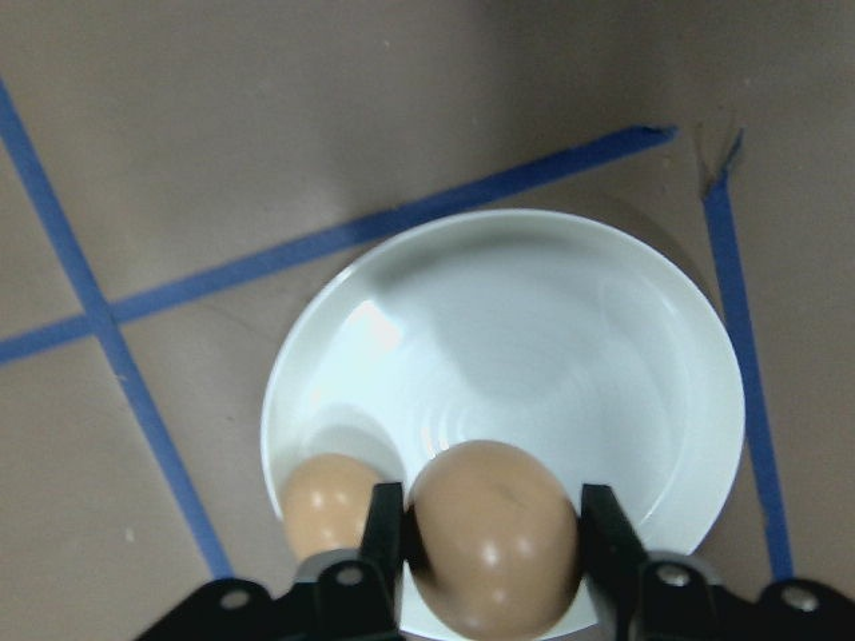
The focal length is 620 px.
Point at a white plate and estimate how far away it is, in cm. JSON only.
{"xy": [575, 335], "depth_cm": 23.8}
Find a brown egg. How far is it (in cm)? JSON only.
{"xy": [493, 538], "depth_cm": 13.3}
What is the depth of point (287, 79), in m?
0.218
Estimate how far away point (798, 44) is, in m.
0.215
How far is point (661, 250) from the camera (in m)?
0.235
